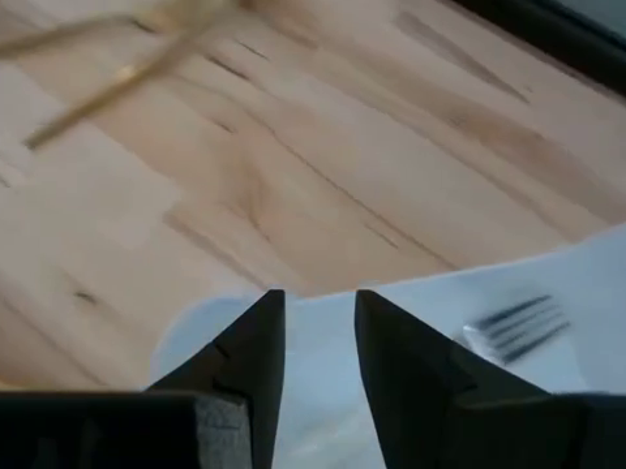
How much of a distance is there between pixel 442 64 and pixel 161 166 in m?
0.191

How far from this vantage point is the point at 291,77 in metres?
0.262

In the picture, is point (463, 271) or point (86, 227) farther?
point (463, 271)

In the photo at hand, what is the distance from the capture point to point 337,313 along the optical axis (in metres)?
0.211

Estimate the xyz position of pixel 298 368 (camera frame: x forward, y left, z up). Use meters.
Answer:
(0.199, 0.007, -0.063)

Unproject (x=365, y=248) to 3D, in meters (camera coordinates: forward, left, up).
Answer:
(0.227, -0.027, -0.007)

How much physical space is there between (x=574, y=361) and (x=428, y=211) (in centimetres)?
10.3

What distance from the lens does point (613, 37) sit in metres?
0.293

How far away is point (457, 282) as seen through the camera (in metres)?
0.226

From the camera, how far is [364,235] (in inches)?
9.03

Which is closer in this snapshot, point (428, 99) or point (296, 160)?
point (296, 160)

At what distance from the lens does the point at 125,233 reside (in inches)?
8.29

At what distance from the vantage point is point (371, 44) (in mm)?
281

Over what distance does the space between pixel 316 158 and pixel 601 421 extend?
0.215 meters

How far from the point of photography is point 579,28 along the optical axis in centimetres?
29.5

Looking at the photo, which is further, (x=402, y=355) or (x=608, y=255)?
(x=608, y=255)

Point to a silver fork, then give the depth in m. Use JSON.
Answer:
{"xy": [514, 322], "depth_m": 0.223}

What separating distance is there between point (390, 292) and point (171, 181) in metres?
0.130
